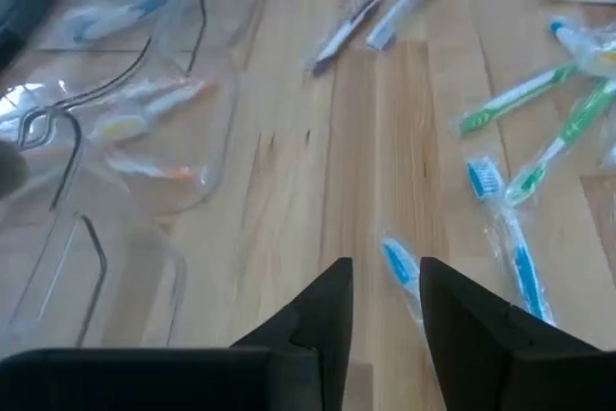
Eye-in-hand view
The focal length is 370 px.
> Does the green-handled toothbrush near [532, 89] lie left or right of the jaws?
I'm going with right.
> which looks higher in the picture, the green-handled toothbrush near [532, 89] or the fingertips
The green-handled toothbrush near [532, 89] is higher in the picture.
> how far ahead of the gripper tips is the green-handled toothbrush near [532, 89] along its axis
18.2 centimeters along the approach axis.
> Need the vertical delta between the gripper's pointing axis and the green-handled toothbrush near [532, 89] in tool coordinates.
Shift 4.6 centimeters up to line up.
